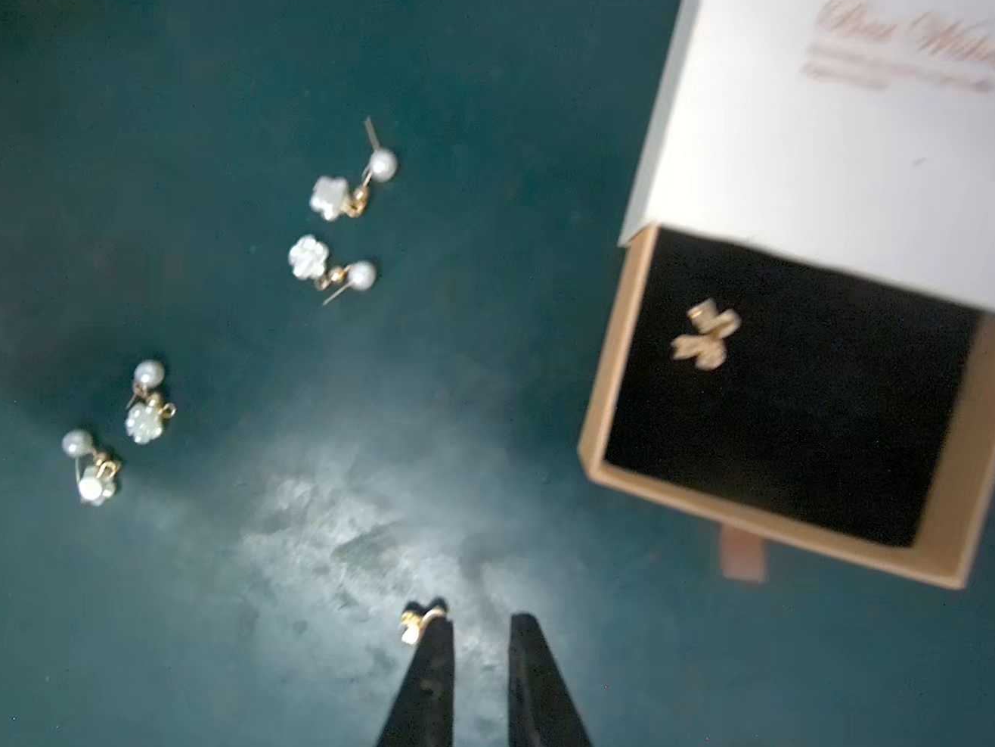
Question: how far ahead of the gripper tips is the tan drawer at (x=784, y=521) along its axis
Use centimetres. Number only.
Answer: 4.1

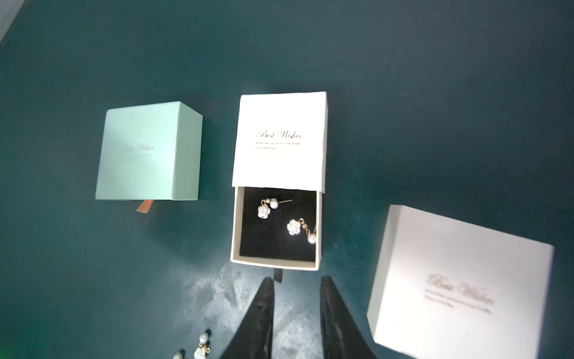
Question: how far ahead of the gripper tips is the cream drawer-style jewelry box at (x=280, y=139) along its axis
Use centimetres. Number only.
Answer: 11.2

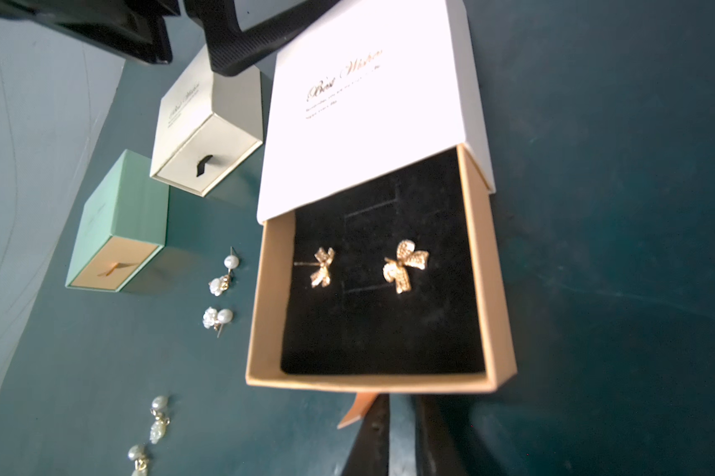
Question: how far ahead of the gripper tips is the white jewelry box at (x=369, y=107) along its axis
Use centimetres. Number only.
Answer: 5.4

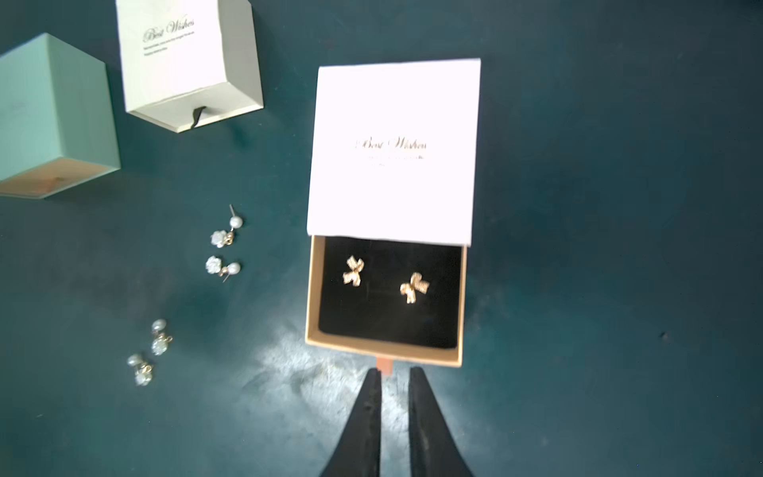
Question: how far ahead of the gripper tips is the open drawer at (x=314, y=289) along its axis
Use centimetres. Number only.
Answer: 7.2

